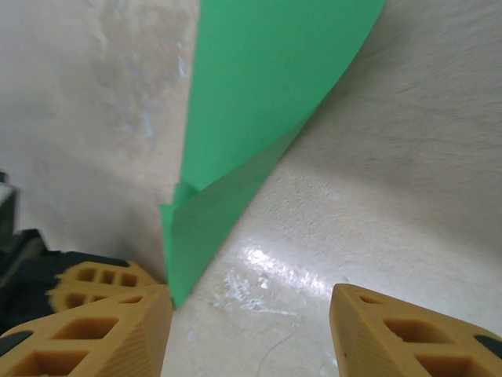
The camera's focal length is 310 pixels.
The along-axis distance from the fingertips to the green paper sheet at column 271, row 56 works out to 7.8 centimetres.
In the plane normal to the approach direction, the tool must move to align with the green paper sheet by 0.8 centimetres right and 6.2 centimetres up.
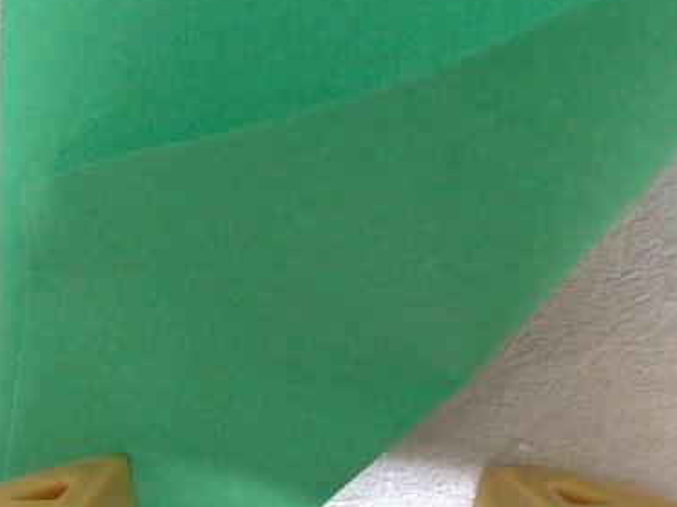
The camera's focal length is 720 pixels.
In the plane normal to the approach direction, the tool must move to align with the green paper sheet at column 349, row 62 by 0.3 centimetres right and 5.5 centimetres up.
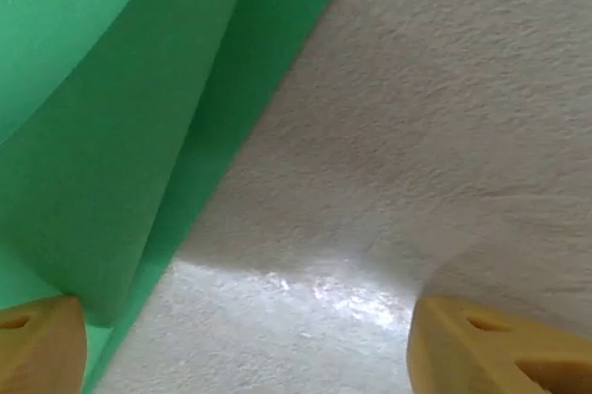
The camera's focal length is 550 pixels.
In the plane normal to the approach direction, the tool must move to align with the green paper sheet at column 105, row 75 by 2.0 centimetres left and 4.4 centimetres up.
